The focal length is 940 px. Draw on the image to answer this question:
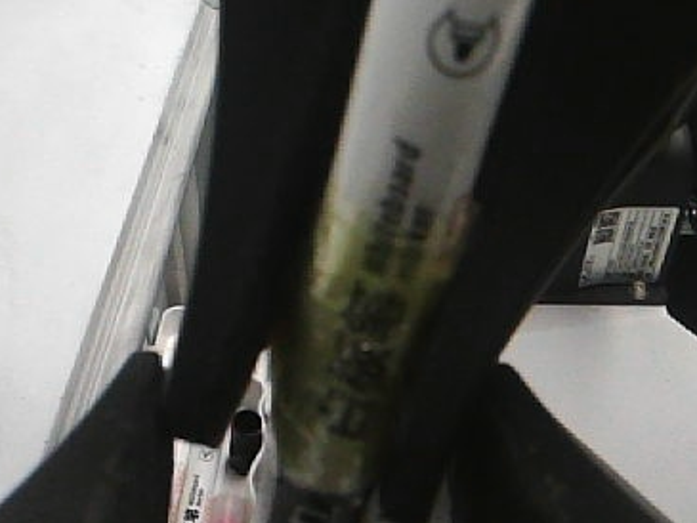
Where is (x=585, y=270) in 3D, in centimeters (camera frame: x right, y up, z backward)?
(11.5, -0.4, -46.4)

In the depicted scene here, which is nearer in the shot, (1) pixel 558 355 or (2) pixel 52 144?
(2) pixel 52 144

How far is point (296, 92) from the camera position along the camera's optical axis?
99mm

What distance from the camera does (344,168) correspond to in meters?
0.10

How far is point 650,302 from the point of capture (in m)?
0.48

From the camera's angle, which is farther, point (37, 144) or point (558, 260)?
point (37, 144)

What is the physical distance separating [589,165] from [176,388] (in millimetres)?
53

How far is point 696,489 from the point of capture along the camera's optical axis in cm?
44.8

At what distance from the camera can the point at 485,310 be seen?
0.374 feet

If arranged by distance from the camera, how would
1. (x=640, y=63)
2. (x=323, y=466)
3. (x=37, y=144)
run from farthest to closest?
(x=37, y=144) > (x=323, y=466) > (x=640, y=63)

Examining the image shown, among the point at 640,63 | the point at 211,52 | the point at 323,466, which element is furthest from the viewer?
the point at 211,52

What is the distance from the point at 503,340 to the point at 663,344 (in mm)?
387

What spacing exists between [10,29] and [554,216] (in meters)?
0.30

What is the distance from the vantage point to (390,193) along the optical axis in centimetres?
10.2

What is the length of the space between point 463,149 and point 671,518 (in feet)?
1.26

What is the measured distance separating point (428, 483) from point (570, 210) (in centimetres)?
3.9

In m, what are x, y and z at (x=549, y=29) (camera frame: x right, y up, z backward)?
(0.021, 0.025, -0.098)

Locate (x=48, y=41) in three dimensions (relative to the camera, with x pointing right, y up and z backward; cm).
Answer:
(-12.1, 8.9, -37.0)

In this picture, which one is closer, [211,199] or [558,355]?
[211,199]

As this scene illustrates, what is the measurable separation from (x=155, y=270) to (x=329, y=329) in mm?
235

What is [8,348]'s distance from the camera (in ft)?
0.93

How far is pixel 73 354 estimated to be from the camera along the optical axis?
300 mm

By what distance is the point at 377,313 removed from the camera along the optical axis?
4.31 inches
